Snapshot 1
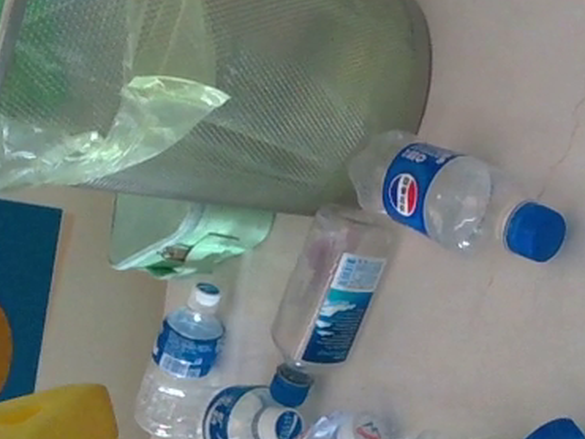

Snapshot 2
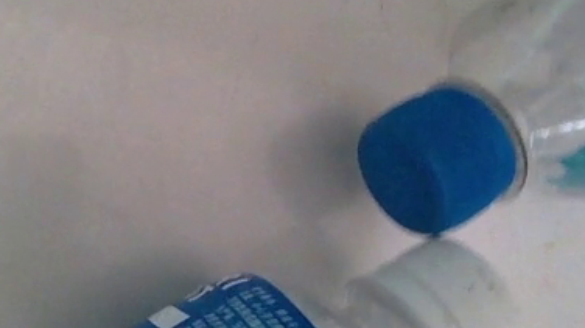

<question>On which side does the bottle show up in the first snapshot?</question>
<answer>Right.</answer>
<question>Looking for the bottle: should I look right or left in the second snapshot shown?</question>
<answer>Right.</answer>
